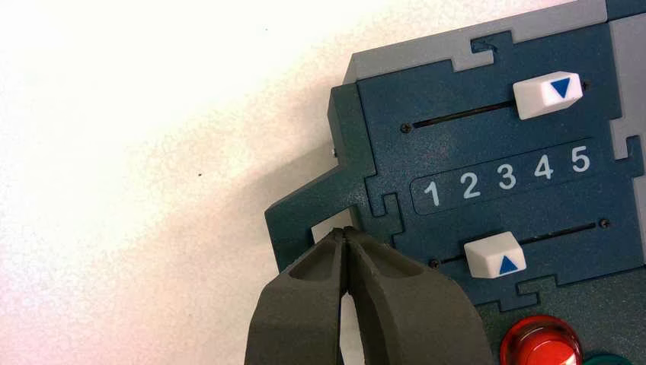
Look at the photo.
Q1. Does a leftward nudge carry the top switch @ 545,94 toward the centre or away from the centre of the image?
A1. Toward the centre

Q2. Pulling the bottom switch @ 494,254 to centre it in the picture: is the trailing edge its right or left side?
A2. Right

